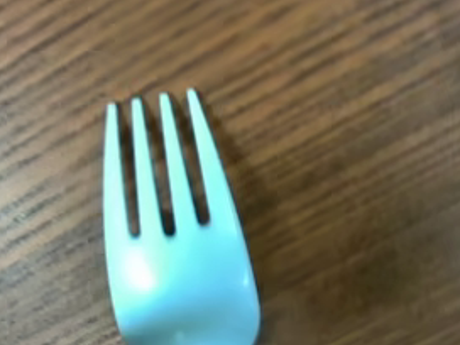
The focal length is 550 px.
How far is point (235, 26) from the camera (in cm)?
9.6
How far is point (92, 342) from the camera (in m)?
0.110
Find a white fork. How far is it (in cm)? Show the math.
Location: (180, 276)
Edge pixels: (115, 315), (253, 284)
Apparent span = √((253 - 115)² + (315 - 284)²) = 141 px
Physical span ≈ 2.7 cm
Depth = focal length · physical span / apparent span = 550 · 2.7 / 141 = 10.5 cm
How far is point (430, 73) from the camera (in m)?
0.098
